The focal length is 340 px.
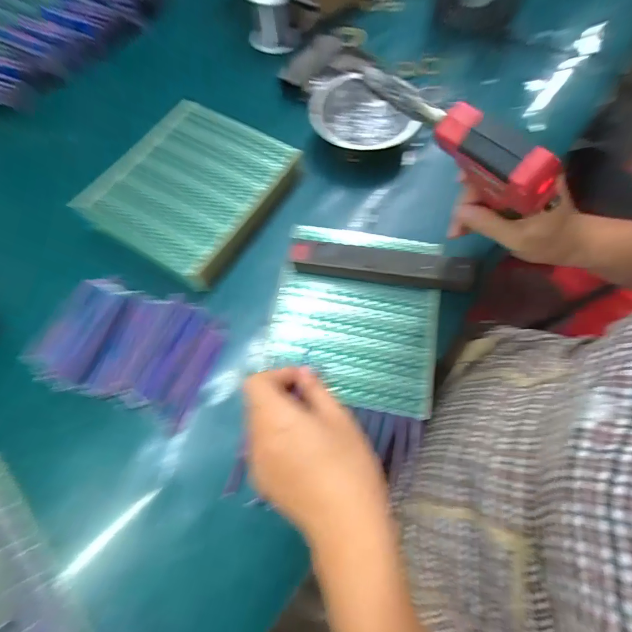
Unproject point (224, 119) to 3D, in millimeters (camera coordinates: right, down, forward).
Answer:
(-111, -239, 417)

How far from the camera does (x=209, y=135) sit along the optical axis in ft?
1.338

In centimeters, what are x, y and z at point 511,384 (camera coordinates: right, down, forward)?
(19.1, 6.7, 33.7)

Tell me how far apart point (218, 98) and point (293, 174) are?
26.3 centimetres

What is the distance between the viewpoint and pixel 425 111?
256 mm

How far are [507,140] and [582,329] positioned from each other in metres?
0.448

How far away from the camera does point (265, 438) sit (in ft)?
0.718

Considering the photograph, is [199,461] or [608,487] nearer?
[608,487]

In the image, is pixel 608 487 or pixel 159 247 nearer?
pixel 608 487

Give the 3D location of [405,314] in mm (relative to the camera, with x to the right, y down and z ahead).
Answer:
(93, -2, 359)

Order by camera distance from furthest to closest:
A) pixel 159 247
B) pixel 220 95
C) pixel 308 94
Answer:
pixel 220 95, pixel 308 94, pixel 159 247

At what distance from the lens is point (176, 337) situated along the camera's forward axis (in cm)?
34.0

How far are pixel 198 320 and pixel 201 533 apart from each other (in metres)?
0.190

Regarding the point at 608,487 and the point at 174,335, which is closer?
the point at 608,487

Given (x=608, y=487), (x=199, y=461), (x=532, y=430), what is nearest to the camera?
(x=608, y=487)

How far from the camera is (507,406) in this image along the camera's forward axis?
0.320m

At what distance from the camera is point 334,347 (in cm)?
34.7

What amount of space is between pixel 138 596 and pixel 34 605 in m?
0.074

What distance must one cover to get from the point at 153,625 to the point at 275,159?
0.451m

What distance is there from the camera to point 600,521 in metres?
0.167

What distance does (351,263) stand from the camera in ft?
1.187

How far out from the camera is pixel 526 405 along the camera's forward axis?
304 mm

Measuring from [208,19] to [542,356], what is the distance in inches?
26.88
